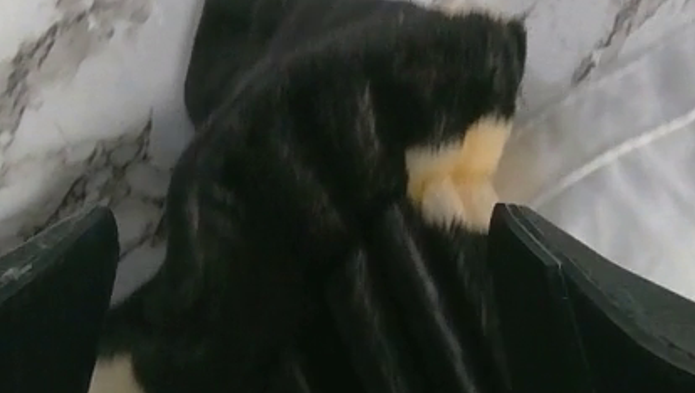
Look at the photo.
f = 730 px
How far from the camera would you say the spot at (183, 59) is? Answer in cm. 31.7 cm
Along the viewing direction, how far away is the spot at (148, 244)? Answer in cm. 32.8 cm
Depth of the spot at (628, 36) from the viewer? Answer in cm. 40.1 cm
